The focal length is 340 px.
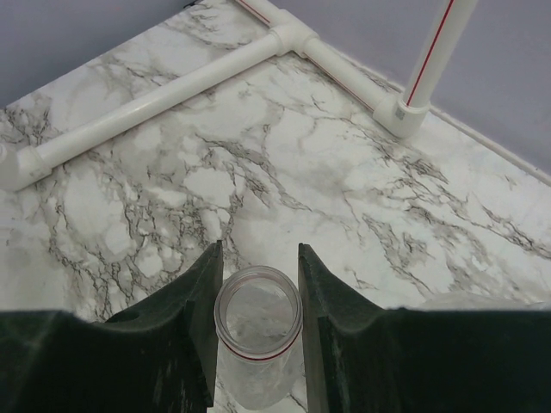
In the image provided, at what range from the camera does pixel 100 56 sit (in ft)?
1.470

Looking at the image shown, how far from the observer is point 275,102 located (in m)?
0.405

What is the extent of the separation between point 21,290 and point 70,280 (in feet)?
0.141

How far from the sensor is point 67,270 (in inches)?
12.16

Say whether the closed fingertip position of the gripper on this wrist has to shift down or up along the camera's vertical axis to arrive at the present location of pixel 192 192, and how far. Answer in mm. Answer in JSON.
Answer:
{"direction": "up", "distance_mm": 37}

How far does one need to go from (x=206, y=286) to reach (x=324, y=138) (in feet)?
1.005

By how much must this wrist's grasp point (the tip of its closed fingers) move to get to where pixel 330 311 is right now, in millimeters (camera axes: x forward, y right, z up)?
(-73, 18, -4)

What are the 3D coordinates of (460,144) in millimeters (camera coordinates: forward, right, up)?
(377, 205, 73)

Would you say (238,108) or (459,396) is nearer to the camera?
(459,396)

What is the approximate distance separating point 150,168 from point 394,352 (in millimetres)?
366

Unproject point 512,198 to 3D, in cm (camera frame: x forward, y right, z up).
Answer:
(34.3, 24.1, 1.1)

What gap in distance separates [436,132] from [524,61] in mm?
102

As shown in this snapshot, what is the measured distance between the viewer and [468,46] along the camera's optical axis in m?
0.335

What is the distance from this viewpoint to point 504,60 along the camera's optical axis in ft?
1.049

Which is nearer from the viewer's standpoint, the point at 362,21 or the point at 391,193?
the point at 391,193

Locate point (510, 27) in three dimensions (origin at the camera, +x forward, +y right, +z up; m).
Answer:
(0.299, 0.208, 0.163)

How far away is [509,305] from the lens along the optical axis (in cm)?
29.2

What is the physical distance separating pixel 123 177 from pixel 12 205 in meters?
0.113

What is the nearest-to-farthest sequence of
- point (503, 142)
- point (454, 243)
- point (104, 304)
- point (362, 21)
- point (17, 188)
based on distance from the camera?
point (104, 304) → point (454, 243) → point (17, 188) → point (503, 142) → point (362, 21)

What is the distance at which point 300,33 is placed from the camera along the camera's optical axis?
0.421 m

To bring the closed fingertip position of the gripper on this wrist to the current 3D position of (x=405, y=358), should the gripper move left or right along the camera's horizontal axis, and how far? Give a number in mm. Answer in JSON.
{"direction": "right", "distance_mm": 18}

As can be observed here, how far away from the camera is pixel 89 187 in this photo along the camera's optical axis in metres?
0.351

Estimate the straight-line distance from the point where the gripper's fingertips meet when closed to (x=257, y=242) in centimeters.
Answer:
17.3

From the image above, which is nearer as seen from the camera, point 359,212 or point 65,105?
point 359,212

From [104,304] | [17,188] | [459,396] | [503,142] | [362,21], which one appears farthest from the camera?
[362,21]

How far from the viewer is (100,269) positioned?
12.17 inches

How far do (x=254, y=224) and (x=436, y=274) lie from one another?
17.5cm
